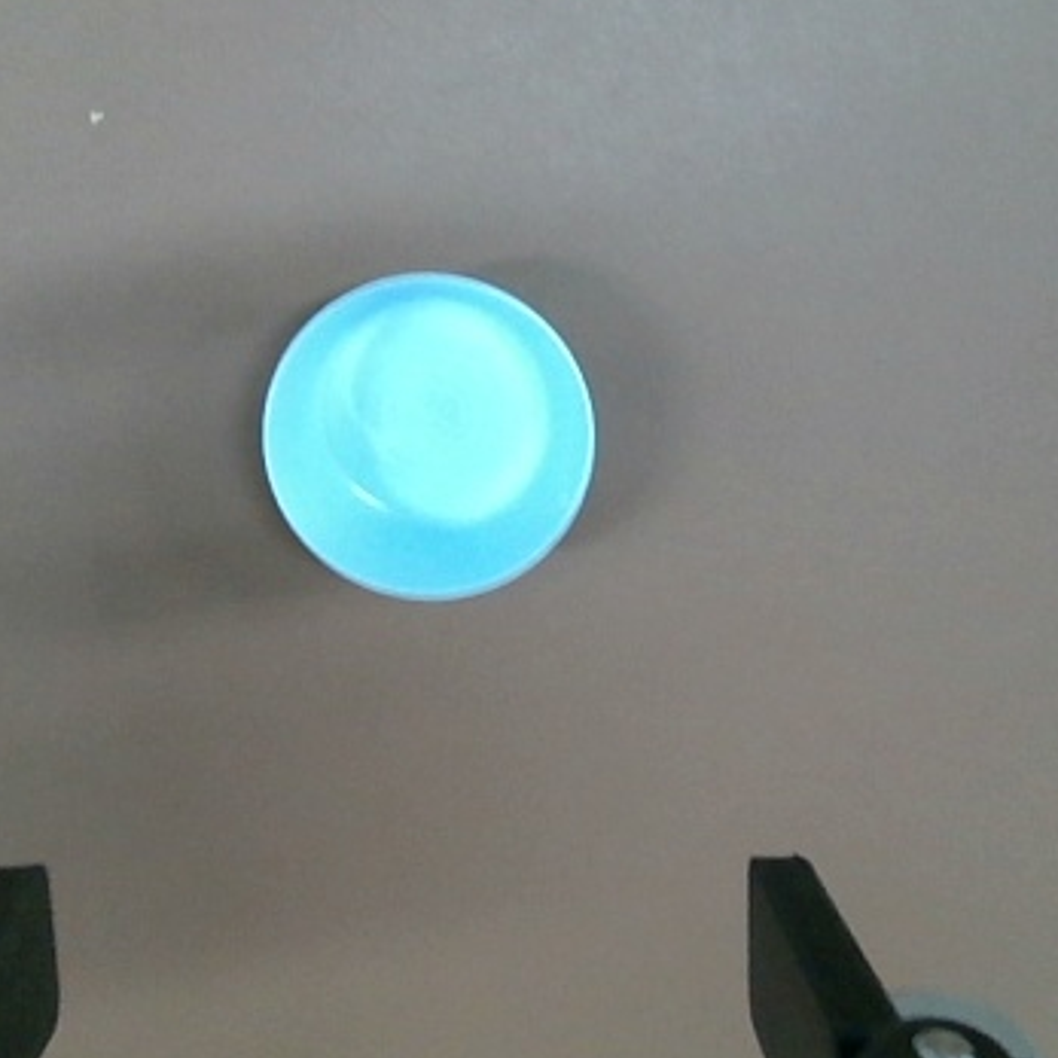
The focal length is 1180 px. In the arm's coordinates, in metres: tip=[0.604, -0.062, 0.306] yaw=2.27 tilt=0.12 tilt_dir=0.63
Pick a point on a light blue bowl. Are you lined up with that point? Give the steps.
Light blue bowl: pixel (428, 437)
Going straight down, the gripper lands at: (451, 422)
Error right in the image ≈ -0.009 m
Error up in the image ≈ -0.006 m
Image right, in the arm's axes = (cos(yaw), sin(yaw)) = (cos(2.27), sin(2.27)) = (-0.644, 0.765)
Image up, in the arm's axes = (-sin(yaw), cos(yaw)) = (-0.765, -0.644)
Move = error right × image right + error up × image up = -0.009 × (-0.644, 0.765) + (-0.006) × (-0.765, -0.644) = (0.010, -0.003) m
Target = tip + move = (0.604, -0.062) + (0.010, -0.003) = (0.614, -0.065) m
Length of the move = √(0.010² + (-0.003)²) = 0.010 m
Lined up (within 0.02 m)? 0.010 < 0.02, so yes
